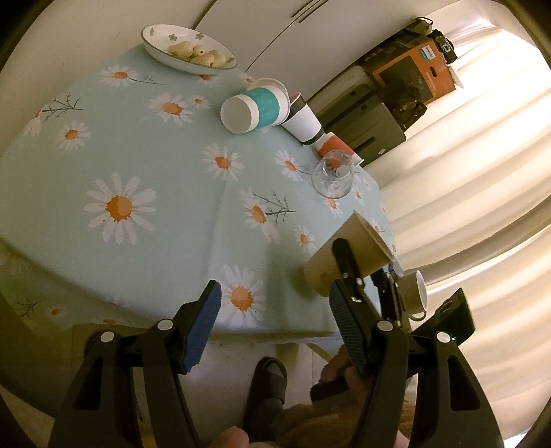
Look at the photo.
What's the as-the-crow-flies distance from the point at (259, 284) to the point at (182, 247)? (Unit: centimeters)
8.3 cm
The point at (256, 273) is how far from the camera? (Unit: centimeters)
20.9 cm
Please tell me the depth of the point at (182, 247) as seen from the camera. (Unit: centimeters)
16.8 cm
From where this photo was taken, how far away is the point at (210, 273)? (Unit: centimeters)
17.6 cm
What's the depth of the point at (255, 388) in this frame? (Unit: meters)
0.510 m
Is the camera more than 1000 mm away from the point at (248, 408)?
no
